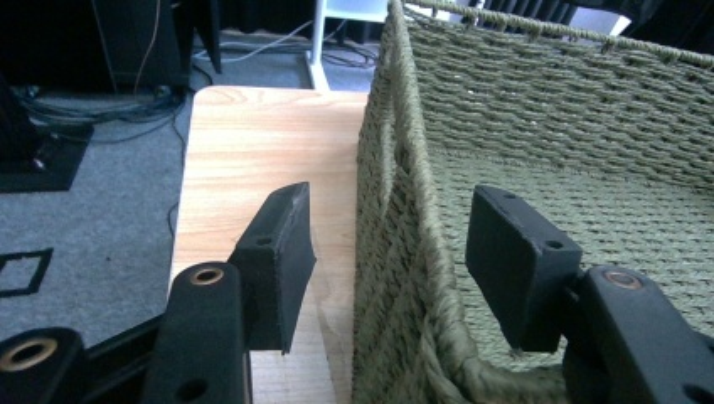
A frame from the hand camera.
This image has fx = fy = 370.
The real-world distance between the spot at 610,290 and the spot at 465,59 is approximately 25 centimetres.
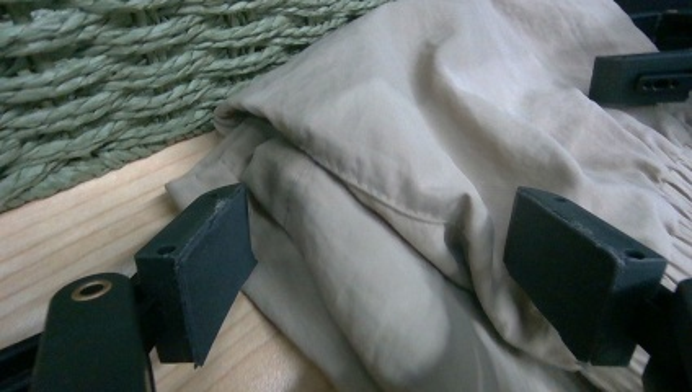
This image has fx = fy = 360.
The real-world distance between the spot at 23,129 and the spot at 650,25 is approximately 30 centimetres.
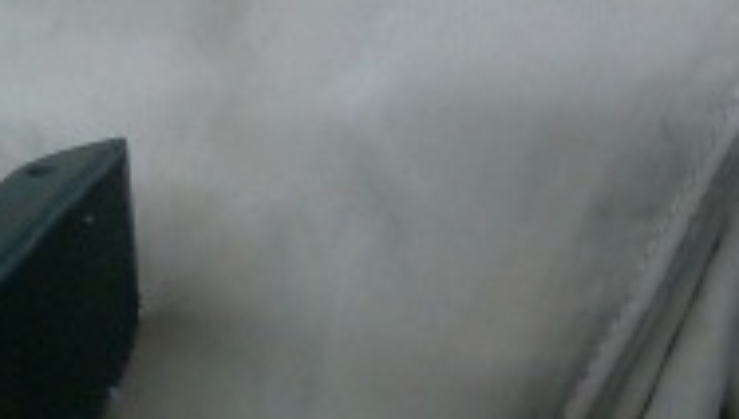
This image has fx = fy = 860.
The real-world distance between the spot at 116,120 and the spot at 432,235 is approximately 4 centimetres.
